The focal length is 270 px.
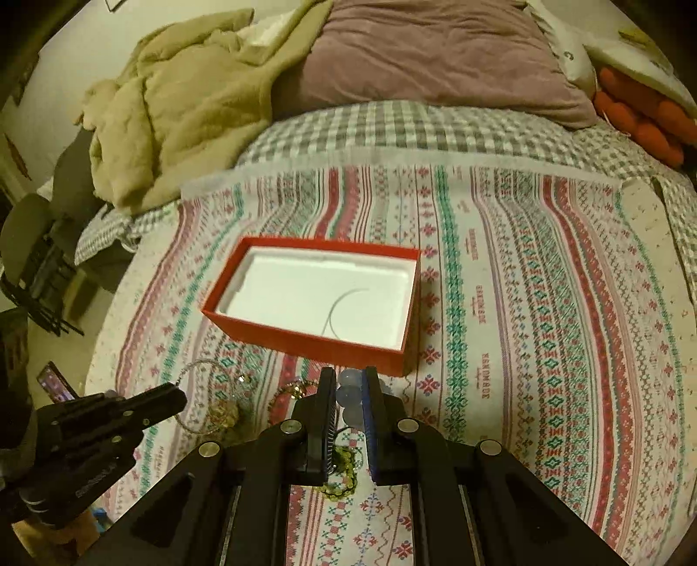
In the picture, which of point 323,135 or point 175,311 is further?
point 323,135

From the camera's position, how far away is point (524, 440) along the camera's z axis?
6.40 inches

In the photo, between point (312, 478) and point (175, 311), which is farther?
point (175, 311)

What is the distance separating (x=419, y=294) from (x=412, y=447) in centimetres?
20.3

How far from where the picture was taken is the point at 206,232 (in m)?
0.397

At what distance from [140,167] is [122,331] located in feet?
1.318

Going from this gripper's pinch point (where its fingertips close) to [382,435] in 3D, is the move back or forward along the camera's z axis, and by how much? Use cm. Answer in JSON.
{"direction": "back", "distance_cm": 5.6}

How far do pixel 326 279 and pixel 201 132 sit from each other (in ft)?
1.785

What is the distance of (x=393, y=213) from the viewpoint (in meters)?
0.315

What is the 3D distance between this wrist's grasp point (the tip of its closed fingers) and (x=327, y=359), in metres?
0.101

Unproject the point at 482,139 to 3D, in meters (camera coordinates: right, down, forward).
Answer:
(0.207, -0.260, 0.323)

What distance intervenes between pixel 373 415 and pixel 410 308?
11.9cm

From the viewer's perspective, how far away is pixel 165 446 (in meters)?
0.213

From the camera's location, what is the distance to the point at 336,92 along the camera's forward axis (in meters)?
0.450

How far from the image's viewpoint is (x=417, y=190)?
33.3 centimetres

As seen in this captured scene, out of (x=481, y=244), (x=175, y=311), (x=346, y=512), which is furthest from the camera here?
(x=175, y=311)

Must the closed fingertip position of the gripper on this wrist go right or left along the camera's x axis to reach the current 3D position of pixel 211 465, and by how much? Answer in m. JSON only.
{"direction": "left", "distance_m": 0.037}

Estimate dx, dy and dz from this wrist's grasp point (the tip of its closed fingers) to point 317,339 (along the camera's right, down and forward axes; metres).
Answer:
(-0.024, -0.013, 0.060)

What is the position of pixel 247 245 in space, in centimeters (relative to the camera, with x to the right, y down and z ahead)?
(-10.8, -6.5, 26.5)

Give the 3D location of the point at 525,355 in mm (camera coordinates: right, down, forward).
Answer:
(155, 43, 198)

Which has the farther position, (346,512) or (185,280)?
(185,280)

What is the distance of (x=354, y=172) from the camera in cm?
34.5

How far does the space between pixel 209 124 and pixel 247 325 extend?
55.1cm

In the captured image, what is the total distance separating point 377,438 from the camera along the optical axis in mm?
73

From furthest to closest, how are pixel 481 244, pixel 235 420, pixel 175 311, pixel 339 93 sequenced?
pixel 339 93 > pixel 175 311 > pixel 481 244 > pixel 235 420

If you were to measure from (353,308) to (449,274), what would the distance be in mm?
111

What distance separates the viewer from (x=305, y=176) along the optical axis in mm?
359
